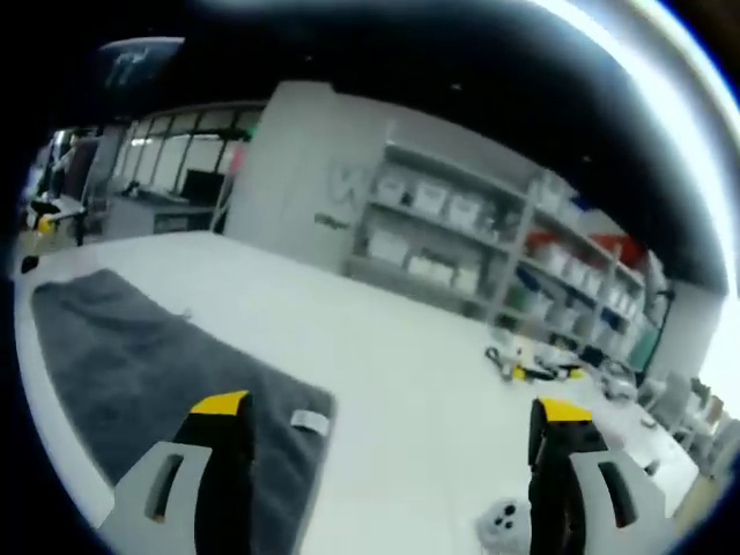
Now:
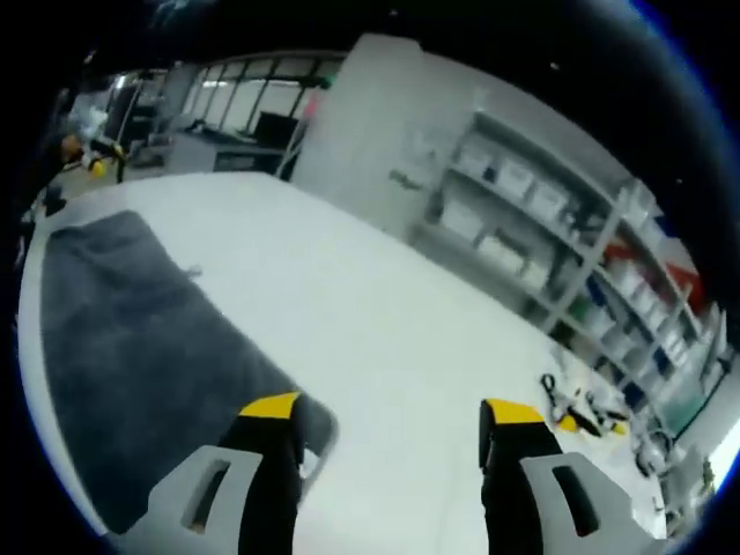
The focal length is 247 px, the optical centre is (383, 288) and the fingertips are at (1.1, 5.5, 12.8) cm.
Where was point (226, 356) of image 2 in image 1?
[239, 371]
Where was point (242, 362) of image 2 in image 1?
[253, 373]
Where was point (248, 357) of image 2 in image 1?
[256, 370]
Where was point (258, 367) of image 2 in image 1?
[269, 376]
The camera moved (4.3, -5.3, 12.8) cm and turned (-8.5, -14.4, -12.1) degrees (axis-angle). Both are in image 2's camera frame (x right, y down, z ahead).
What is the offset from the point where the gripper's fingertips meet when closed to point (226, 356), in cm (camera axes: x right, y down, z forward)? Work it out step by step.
Match in image 1: (239, 371)
Lens distortion: significant, but it mostly cancels in the depth
Without the rotation = (239, 371) rotated by (8.5, 14.4, 12.1) degrees = (307, 304)
Disparity in x = 307 - 226 = 81 px
Pixels from centre = 307 - 383 = -76 px
Depth = (focal length × move right - pixels from centre × move ahead) / disparity = (247 × 4.3 - (-76) × 12.8) / 81 = (1062.1 - (-972.8)) / 81 = 2034.9 / 81 = 25.1 cm
Right of the camera ≈ -19.4 cm
Down from the camera ≈ 8.4 cm
From the fingertips = (right, down, depth) - fingertips = (-19.4, 8.4, 25.1) - (1.1, 5.5, 12.8) = (-20.5, 2.9, 12.3) cm
If I closed now, would that point be between the fingertips? no
